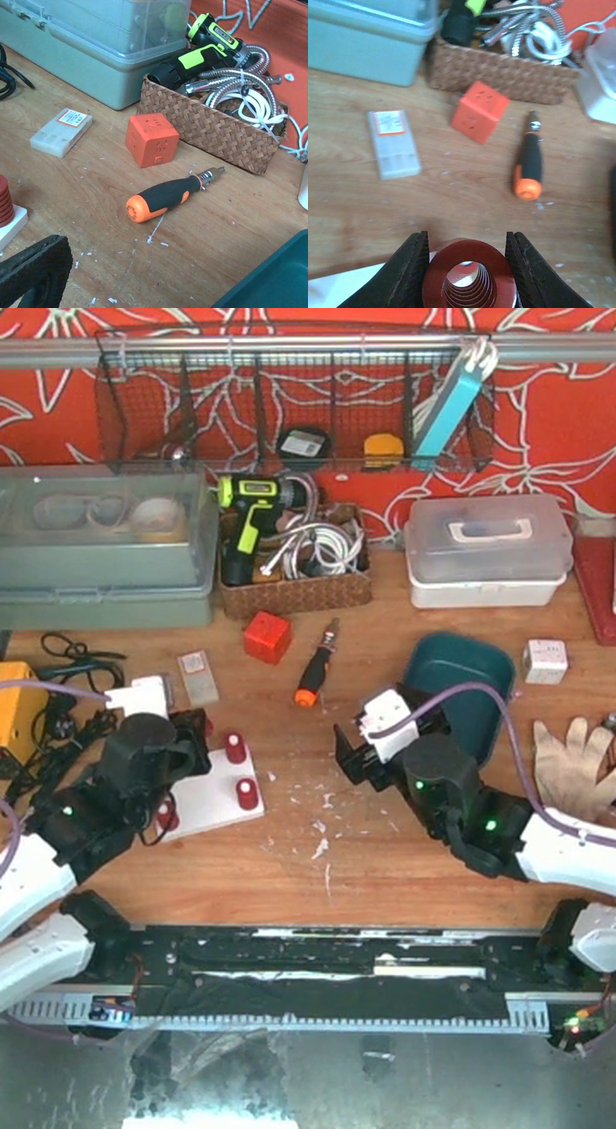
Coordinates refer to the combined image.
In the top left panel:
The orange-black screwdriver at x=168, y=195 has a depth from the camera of 13.0 inches.
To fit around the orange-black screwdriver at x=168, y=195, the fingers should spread 1.3 inches.
